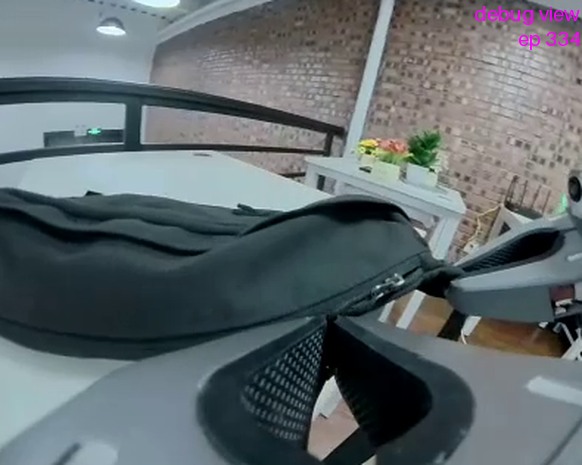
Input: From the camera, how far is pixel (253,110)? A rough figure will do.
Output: The depth is 1.1 m.
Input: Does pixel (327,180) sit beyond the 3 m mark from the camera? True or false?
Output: false
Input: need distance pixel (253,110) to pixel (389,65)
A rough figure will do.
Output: Around 1.3 m, point to point.
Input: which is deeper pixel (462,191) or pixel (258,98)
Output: Pixel (258,98) is the farther one.
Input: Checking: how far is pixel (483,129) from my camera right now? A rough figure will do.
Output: About 1.1 m from the camera.
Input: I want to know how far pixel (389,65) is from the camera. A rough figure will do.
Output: The depth is 1.4 m.
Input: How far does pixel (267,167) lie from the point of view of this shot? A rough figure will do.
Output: Looks like 2.5 m.
